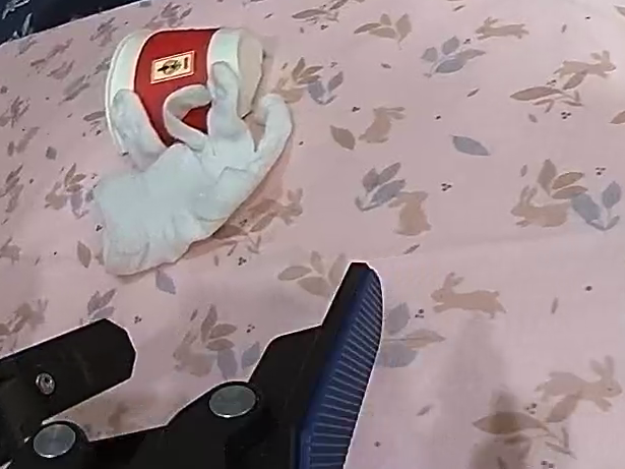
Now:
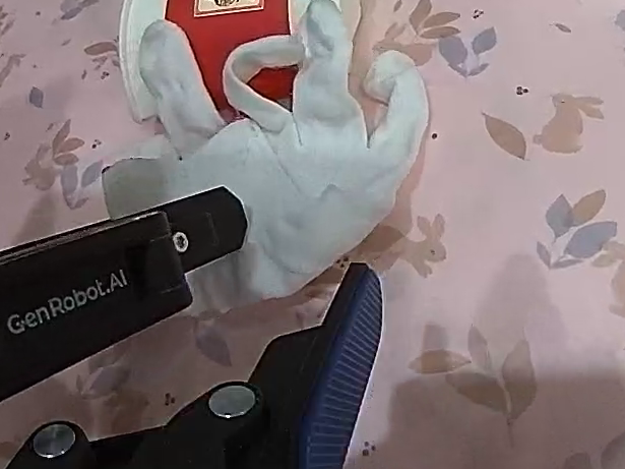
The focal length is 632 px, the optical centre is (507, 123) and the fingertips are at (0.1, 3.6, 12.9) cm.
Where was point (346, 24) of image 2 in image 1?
[239, 78]
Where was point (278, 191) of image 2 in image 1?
[201, 181]
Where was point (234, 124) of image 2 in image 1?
[172, 147]
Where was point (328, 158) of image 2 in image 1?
[229, 158]
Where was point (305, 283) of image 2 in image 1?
[214, 230]
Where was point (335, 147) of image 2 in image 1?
[234, 153]
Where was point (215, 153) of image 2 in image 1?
[162, 166]
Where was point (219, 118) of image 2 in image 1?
[162, 145]
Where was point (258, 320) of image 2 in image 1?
[192, 264]
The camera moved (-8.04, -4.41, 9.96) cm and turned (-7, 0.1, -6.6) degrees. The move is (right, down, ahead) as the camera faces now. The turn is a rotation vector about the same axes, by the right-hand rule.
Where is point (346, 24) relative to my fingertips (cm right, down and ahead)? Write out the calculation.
In image 1: (239, 78)
Lens distortion: too large to triangulate
Depth by eye ~ 19.2 cm
Right of the camera ~ -5.1 cm
Down from the camera ~ -3.1 cm
Offset = (right, down, depth) - fingertips = (-5.1, -3.1, 19.2) - (0.1, 3.6, 12.9) = (-5.2, -6.7, 6.3) cm
Is that point where the fingertips would close? no
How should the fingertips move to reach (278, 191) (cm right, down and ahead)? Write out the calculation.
In image 1: (201, 181)
Lens distortion: noticeable, but triangulation still works here
Corrected for the turn = (201, 181) rotated by (7, -0.1, 6.6) degrees = (200, 68)
Parallax in y = 68 - 191 = -123 px
Pixels from centre = 68 - 123 = -55 px
Depth = (focal length * move down - pixels from centre * move ahead) / parallax = (632 * (-4.41) - (-55) * 9.96) / (-123) = (-2787.12 - (-547.8)) / (-123) = -2239.32 / (-123) = 18.2 cm
Right of the camera ~ -7.0 cm
Down from the camera ~ 2.1 cm
Offset = (right, down, depth) - fingertips = (-7.0, 2.1, 18.2) - (0.1, 3.6, 12.9) = (-7.1, -1.5, 5.3) cm
Is that point where the fingertips would close? no
